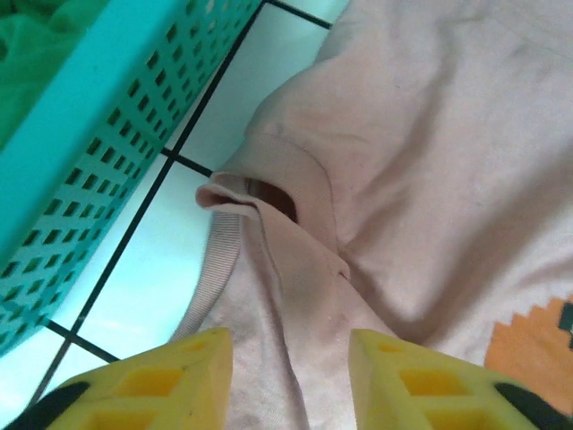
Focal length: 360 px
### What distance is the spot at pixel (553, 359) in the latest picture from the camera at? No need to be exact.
16 cm or so.

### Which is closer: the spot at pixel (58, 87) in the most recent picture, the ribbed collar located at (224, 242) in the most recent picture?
Closer: the spot at pixel (58, 87) in the most recent picture

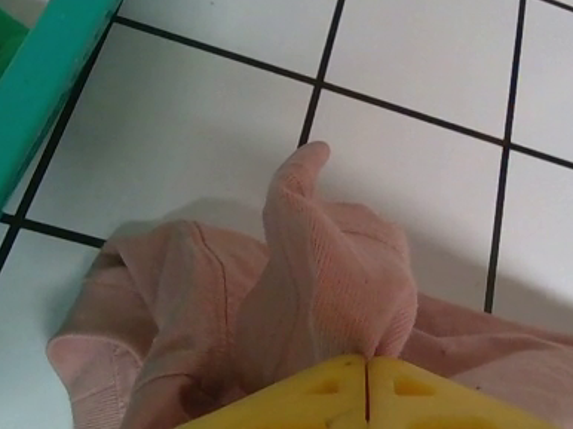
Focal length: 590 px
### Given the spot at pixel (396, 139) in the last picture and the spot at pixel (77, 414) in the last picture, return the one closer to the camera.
That's the spot at pixel (77, 414) in the last picture.

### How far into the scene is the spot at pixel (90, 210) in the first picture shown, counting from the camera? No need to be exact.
Somewhere near 13 cm.

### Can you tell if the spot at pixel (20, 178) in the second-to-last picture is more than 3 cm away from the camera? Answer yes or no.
yes

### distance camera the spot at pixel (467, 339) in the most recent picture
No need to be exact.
The camera is 23 cm from the spot at pixel (467, 339) in the most recent picture.

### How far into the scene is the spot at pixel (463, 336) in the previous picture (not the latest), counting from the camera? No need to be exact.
Around 16 cm.

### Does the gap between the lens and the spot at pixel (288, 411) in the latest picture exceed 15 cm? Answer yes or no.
no

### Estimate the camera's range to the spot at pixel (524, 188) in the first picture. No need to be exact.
17 cm, roughly.

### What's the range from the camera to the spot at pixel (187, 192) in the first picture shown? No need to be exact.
Around 18 cm.

